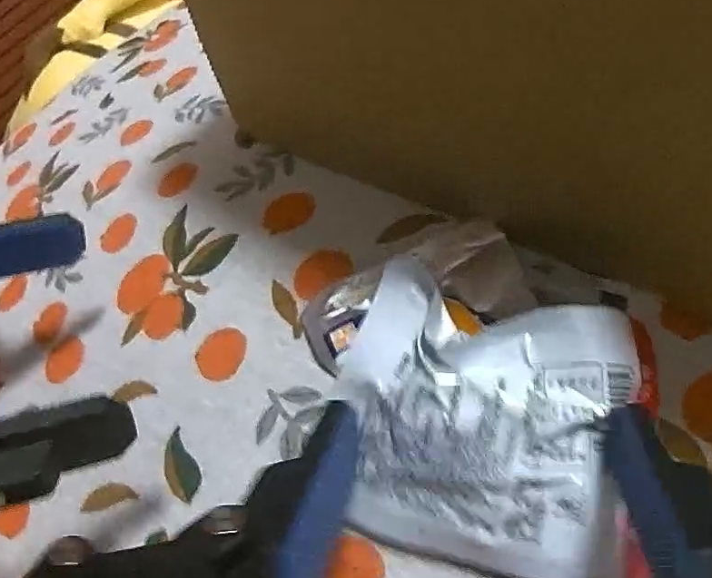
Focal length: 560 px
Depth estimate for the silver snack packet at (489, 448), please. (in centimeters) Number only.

11.3

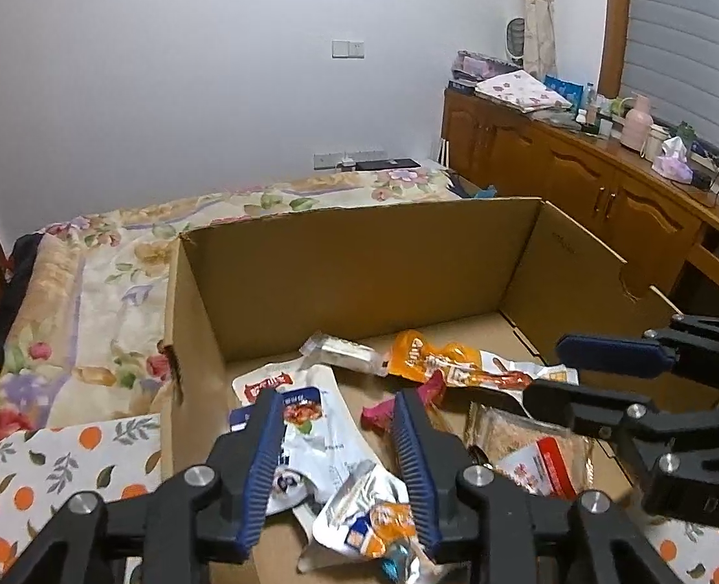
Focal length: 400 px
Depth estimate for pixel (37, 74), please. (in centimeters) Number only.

111.7

